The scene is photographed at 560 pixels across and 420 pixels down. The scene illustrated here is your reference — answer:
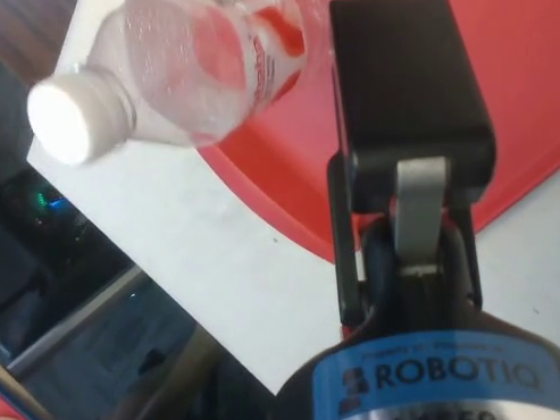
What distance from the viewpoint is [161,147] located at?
0.573m

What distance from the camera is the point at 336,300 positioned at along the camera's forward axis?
21.96 inches

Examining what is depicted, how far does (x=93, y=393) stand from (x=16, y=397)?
1.670m

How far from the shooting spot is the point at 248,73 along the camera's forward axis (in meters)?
0.275

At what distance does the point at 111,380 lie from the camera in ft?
8.608

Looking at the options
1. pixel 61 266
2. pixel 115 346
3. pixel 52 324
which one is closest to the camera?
pixel 61 266

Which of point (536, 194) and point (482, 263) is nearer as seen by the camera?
point (536, 194)

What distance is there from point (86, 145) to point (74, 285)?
1.390 meters

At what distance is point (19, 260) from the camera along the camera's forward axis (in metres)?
1.467

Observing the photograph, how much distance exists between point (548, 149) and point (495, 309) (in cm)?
13.0

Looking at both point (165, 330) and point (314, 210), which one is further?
point (165, 330)

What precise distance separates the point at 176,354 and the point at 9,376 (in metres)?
0.694

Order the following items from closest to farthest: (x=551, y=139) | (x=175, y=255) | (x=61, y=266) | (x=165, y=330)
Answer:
(x=551, y=139) < (x=175, y=255) < (x=61, y=266) < (x=165, y=330)

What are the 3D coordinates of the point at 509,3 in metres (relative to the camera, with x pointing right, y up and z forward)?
(0.122, 0.109, 0.371)

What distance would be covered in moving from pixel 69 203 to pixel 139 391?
52.2cm

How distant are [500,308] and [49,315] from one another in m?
1.320

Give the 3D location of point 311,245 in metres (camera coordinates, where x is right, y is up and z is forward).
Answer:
(0.023, -0.026, 0.502)

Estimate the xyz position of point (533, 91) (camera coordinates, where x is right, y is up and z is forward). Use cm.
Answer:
(14.1, 6.6, 38.7)

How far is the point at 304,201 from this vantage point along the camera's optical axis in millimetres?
499

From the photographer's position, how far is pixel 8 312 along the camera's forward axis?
160.8 centimetres

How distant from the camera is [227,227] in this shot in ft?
1.907

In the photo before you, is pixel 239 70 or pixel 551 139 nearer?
pixel 239 70

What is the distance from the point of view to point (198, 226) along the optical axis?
23.64 inches
